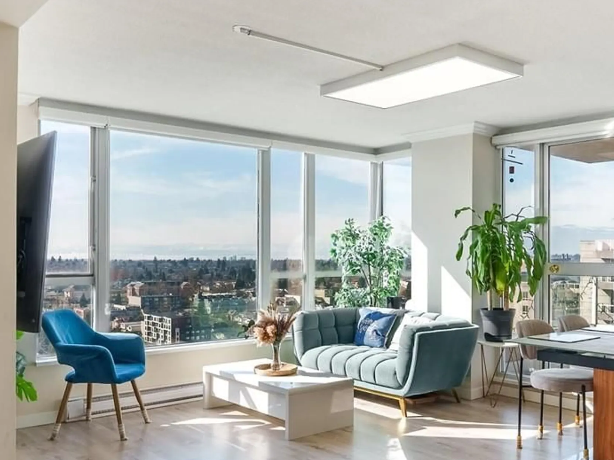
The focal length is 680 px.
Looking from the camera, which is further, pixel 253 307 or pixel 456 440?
pixel 253 307

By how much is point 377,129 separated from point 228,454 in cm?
340

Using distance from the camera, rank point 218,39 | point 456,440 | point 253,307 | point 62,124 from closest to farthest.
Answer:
point 218,39 → point 456,440 → point 62,124 → point 253,307

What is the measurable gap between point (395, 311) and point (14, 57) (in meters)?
4.34

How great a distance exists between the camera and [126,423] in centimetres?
529

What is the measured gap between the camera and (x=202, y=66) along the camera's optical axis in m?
4.47

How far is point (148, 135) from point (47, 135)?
9.88 feet

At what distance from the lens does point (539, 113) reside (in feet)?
18.6

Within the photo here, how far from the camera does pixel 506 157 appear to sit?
6.42m

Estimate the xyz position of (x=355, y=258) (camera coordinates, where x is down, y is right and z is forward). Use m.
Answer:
(0.31, 0.54, 7.28)

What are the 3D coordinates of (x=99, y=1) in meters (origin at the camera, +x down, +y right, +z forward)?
(-1.09, -0.98, 3.39)

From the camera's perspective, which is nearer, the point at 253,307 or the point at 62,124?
the point at 62,124

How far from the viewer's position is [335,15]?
3420 millimetres

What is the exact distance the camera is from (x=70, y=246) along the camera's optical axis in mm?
5792

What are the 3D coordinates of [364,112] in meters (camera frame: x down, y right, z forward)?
(-0.98, 0.50, 5.71)

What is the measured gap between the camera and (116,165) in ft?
19.7

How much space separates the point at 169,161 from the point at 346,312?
7.17 feet

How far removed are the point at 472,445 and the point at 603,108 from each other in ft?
9.40

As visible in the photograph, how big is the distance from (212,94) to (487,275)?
9.10 feet

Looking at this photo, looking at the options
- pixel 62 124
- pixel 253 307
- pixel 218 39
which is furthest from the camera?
pixel 253 307

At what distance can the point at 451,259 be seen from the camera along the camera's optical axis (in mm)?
6364

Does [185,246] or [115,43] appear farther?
[185,246]

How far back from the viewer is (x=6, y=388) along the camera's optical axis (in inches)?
120
